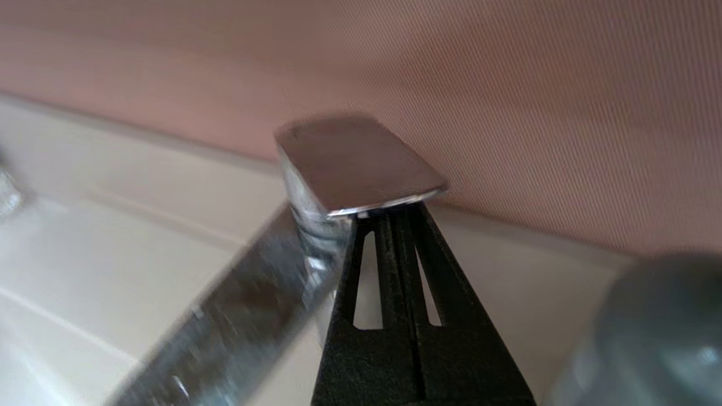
hey which is further back, the bottle at [664, 350] or pixel [84, 177]
Tell me briefly.
Pixel [84, 177] is the more distant one.

Compare the depth of the faucet at [357, 166] and pixel [112, 27]. Which is farther? Tell me briefly.
Farther: pixel [112, 27]

What is the distance between the camera and pixel [241, 382] (m)? Tell me briefly.
The camera is 0.138 meters from pixel [241, 382].

Which is the more faraway one, pixel [160, 109] or pixel [156, 395]? Tell me briefly.
Pixel [160, 109], it's more distant.

Give me the depth of pixel [96, 384]. Measure in m. Tell me briefly.
Maybe 0.311 meters.

